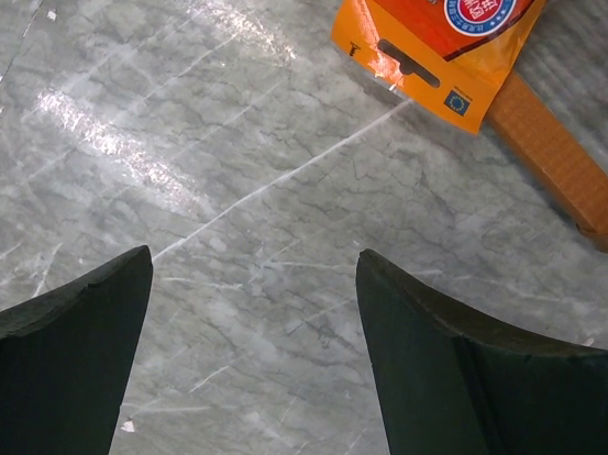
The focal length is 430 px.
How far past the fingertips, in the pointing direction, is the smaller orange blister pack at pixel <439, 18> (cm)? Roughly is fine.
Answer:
8 cm or so.
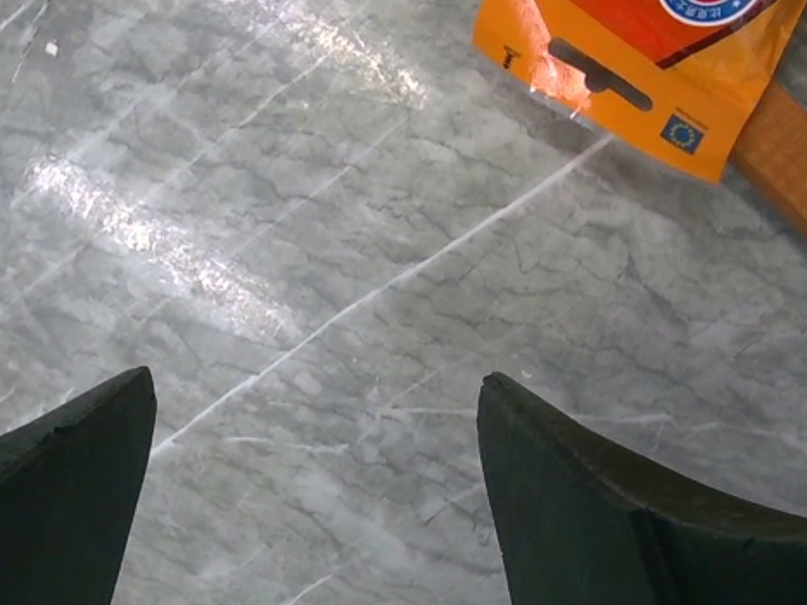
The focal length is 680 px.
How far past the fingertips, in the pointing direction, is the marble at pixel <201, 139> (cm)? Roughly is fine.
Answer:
11 cm or so.
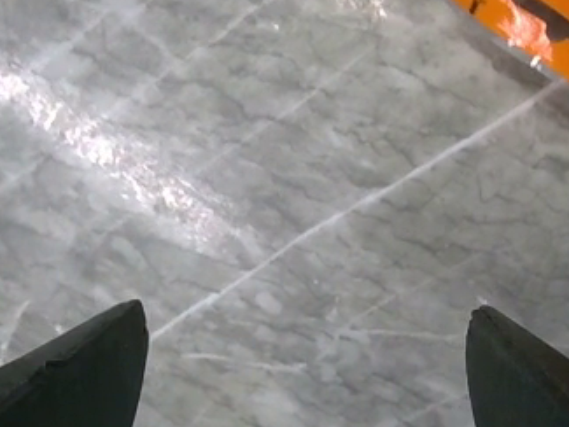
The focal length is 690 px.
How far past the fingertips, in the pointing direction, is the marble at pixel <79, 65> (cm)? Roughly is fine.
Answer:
12 cm or so.
